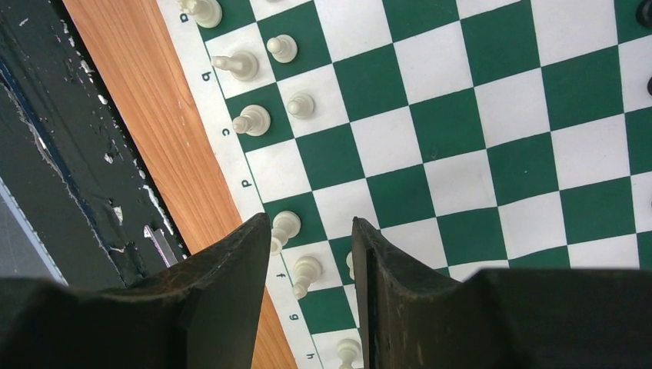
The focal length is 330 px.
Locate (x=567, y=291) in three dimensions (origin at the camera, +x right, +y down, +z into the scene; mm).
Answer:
(24, 11, 33)

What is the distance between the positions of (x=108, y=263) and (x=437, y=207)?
259 millimetres

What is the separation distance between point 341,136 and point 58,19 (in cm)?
20.8

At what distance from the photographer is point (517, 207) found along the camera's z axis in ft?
0.668

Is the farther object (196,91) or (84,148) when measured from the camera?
(84,148)

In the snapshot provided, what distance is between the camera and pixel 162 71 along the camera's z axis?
21.9 centimetres

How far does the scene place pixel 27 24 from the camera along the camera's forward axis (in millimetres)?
226

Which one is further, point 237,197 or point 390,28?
point 237,197

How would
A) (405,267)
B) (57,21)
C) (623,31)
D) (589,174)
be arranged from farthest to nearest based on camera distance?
(57,21)
(589,174)
(623,31)
(405,267)

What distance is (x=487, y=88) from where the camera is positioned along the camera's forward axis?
7.42 inches

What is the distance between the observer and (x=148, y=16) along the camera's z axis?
21.1 cm

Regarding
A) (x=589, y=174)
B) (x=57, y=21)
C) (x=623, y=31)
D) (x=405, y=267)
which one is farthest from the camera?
(x=57, y=21)

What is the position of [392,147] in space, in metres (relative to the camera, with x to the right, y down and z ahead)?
(0.044, -0.022, 0.207)

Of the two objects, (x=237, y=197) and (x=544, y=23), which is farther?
(x=237, y=197)

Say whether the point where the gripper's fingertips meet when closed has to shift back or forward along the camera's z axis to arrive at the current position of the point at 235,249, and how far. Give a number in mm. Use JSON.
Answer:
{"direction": "back", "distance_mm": 50}

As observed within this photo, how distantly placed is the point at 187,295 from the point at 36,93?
27.0 cm

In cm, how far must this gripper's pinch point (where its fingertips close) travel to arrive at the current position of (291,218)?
7.7

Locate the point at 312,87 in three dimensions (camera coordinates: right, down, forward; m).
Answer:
(-0.006, -0.059, 0.205)

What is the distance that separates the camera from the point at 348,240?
22.8 cm

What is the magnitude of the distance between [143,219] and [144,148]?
0.057m

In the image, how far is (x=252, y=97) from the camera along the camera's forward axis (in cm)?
21.3

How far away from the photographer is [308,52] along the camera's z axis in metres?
0.199

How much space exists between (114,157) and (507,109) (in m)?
0.268

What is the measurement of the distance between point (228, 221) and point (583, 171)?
231 mm

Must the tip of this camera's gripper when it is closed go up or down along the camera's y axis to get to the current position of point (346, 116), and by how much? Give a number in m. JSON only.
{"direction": "up", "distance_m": 0.059}

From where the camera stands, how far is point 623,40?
0.565 feet

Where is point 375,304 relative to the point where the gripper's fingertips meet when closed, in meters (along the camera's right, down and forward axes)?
(0.018, 0.010, -0.073)
